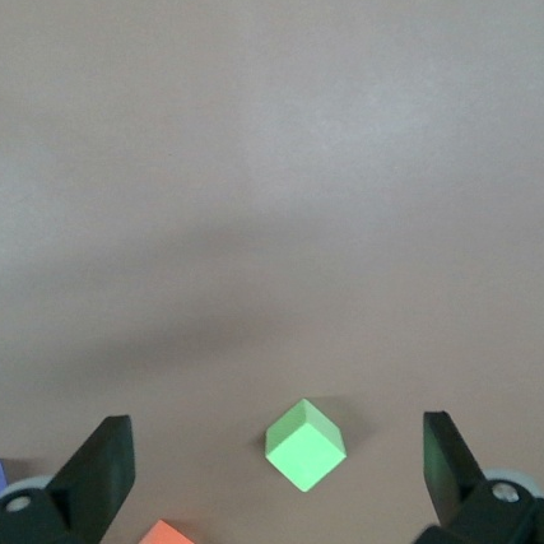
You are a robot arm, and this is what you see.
| the green cube near (305,442) width (metres) | 0.080 |
